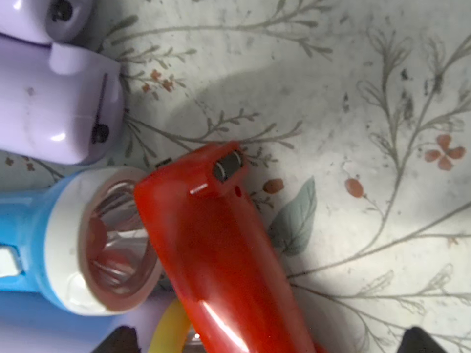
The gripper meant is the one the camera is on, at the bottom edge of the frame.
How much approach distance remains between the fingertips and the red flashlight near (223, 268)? About 1.5 cm.
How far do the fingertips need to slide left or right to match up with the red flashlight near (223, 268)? 1.6 cm left, approximately.
